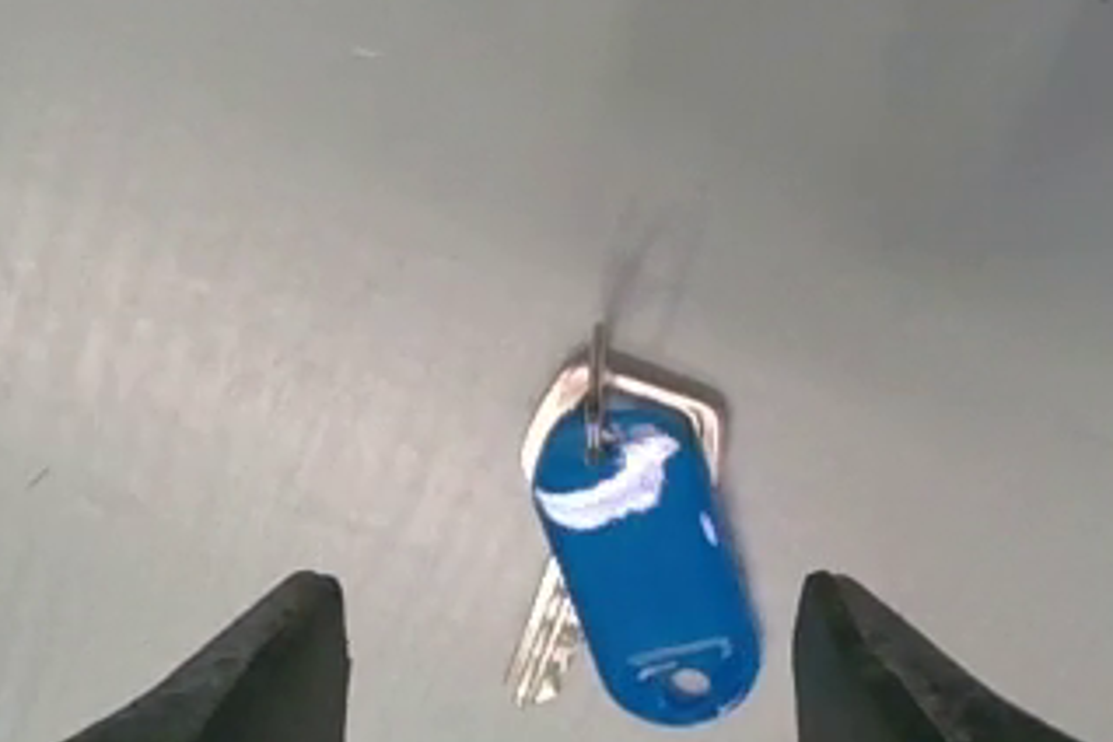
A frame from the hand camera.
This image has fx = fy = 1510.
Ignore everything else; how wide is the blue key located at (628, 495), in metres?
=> Maybe 0.023 metres.
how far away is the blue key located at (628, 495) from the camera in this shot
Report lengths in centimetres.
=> The blue key located at (628, 495) sits about 19.2 centimetres away.
